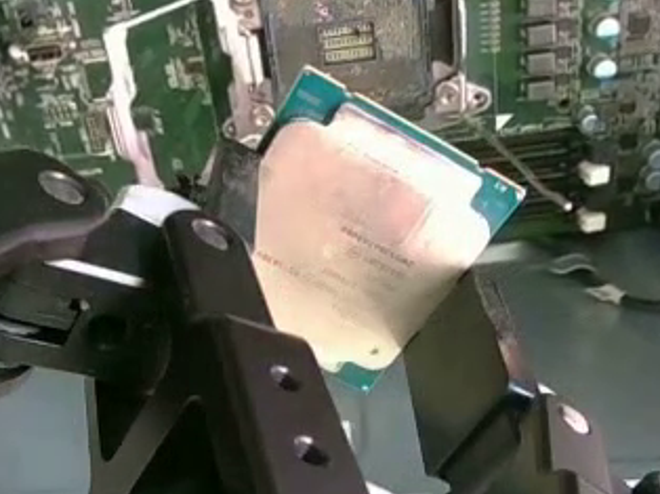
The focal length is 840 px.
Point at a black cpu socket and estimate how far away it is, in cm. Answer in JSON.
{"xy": [343, 17], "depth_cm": 29.7}
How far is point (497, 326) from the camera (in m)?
0.14
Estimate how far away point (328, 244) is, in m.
0.15
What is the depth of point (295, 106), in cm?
13.5
